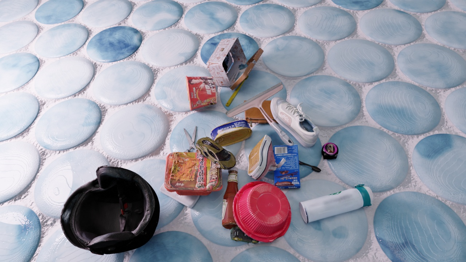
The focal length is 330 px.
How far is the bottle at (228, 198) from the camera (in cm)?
108.0
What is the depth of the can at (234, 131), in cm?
121.8
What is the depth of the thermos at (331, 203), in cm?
103.5
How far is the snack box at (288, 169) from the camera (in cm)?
113.8
